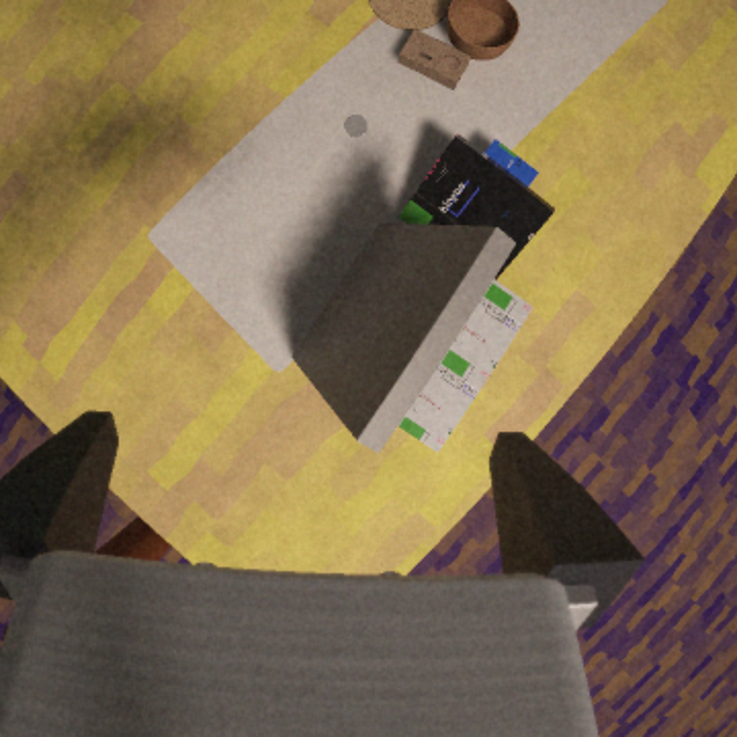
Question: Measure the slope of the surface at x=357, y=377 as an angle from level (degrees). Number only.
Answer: 71

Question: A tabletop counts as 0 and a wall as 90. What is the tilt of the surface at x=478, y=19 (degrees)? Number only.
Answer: 1

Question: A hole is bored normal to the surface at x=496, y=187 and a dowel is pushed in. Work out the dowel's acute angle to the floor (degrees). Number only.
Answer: 55

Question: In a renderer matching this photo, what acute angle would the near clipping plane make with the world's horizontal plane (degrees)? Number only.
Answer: 3

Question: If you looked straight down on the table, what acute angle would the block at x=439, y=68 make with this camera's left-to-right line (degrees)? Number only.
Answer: 29

